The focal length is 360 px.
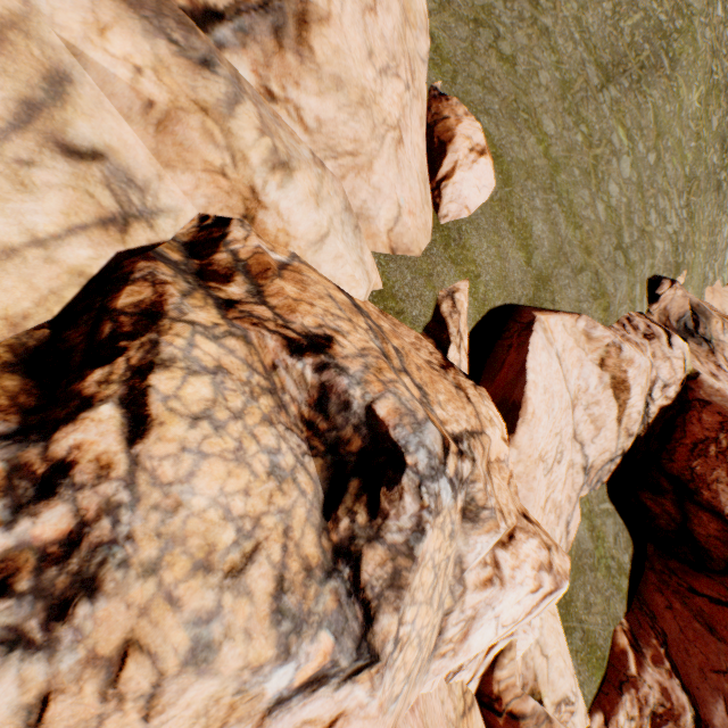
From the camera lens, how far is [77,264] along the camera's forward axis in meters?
3.67

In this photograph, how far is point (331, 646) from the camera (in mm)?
2781

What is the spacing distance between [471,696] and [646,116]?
2312 cm

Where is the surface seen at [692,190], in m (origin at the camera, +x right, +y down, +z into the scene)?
(17.55, -9.28, 19.47)

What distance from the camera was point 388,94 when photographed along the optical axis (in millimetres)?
7883

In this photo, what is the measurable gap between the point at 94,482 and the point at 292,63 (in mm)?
7456

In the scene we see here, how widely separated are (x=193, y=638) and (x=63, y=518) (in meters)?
1.09

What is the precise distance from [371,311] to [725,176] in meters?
28.9

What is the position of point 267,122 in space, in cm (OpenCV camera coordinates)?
(-134, -337, 508)

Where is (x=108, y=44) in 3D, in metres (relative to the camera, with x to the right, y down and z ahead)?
(-2.84, -3.55, 4.05)

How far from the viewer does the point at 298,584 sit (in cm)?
291

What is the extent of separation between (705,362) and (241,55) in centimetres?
1971

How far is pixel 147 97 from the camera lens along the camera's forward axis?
422cm

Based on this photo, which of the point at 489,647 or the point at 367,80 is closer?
the point at 367,80

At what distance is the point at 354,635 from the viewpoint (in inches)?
117

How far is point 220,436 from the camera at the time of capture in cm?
302

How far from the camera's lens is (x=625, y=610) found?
490 inches

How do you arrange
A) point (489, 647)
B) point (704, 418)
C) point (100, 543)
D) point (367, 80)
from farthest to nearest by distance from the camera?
1. point (704, 418)
2. point (489, 647)
3. point (367, 80)
4. point (100, 543)

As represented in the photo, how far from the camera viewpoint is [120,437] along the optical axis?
2.59 meters

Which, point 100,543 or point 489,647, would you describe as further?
point 489,647

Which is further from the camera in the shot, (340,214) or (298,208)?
(340,214)

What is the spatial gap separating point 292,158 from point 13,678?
5.78m

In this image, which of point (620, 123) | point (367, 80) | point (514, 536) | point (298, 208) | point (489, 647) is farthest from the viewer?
point (620, 123)
